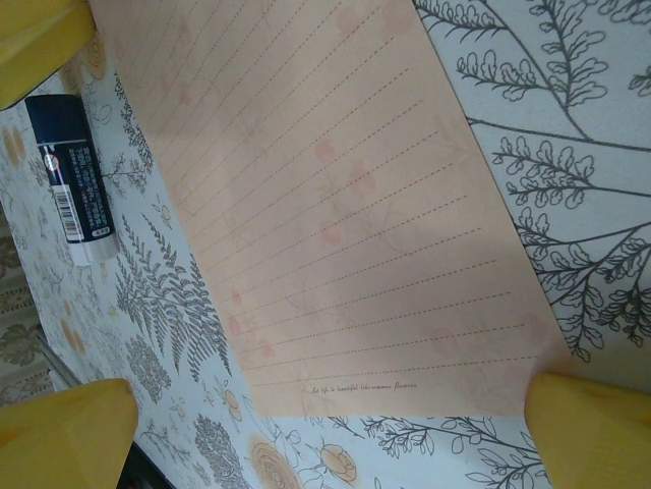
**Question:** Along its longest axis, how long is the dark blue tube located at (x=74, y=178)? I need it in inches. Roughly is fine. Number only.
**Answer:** 4

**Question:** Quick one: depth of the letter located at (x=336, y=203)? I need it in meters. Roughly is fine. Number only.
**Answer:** 0.12

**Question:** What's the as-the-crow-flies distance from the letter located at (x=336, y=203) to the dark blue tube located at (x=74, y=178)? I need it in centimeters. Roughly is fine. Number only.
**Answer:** 18

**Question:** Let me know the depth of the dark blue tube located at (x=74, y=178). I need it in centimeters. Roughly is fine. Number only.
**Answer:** 22

